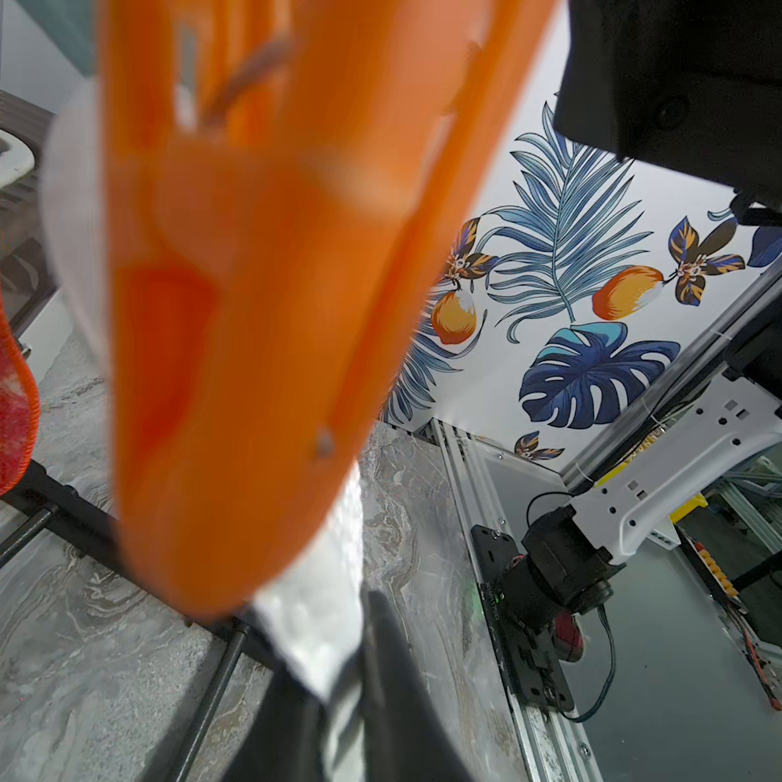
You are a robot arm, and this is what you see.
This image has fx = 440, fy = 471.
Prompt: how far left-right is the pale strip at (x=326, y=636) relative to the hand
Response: left 4 millimeters

